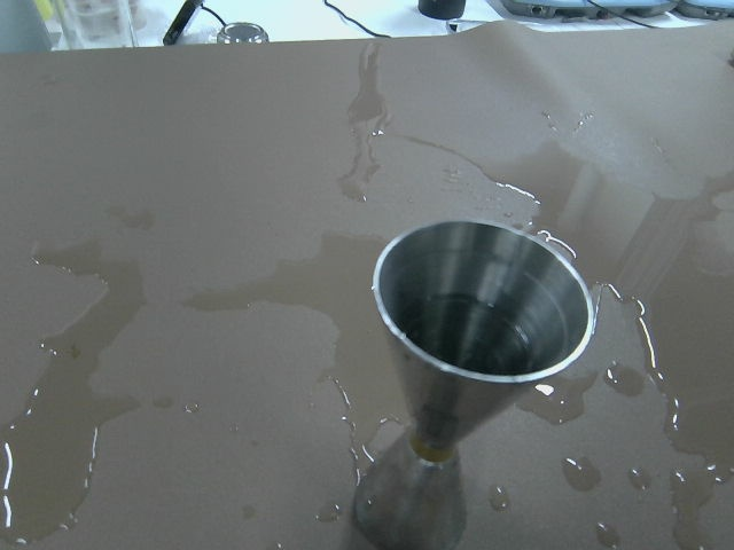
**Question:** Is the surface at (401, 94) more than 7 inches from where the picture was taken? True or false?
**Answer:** True.

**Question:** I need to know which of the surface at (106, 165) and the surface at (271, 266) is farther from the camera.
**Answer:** surface at (106, 165)

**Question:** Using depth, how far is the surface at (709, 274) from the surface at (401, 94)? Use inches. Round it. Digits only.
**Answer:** 10

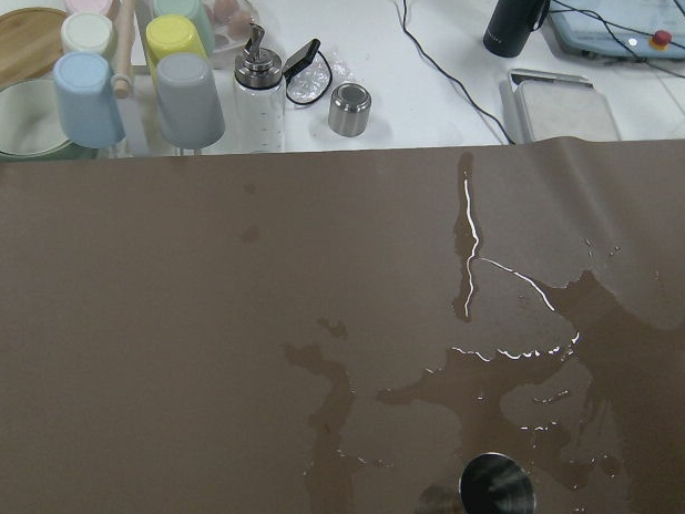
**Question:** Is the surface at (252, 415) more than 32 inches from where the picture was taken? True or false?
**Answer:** False.

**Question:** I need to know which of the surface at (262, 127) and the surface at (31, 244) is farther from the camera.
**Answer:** surface at (262, 127)

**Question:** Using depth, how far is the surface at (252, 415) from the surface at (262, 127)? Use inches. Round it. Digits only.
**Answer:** 13

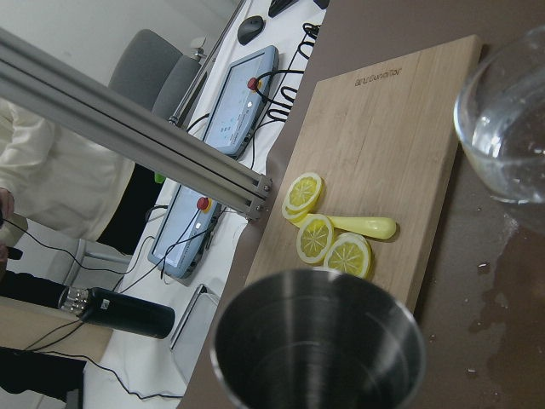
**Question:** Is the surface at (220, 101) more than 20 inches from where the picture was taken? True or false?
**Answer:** True.

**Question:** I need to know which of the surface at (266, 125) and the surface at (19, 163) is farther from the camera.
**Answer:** surface at (19, 163)

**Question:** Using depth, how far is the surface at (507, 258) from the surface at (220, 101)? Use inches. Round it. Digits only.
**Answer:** 36

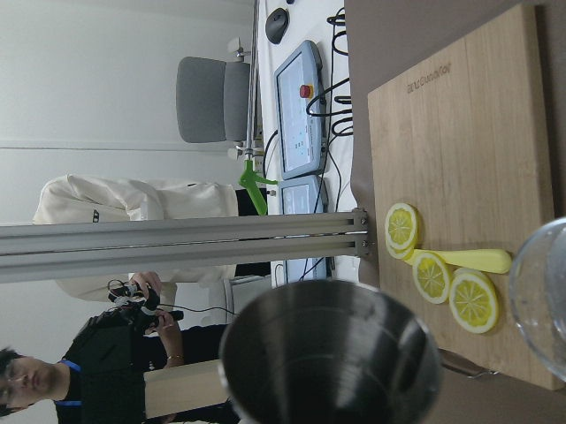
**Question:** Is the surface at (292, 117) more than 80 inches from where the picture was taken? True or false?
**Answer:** False.

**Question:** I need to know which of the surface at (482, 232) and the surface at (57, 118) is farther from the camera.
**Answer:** surface at (57, 118)

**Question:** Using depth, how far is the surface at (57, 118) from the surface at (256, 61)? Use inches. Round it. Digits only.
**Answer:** 57

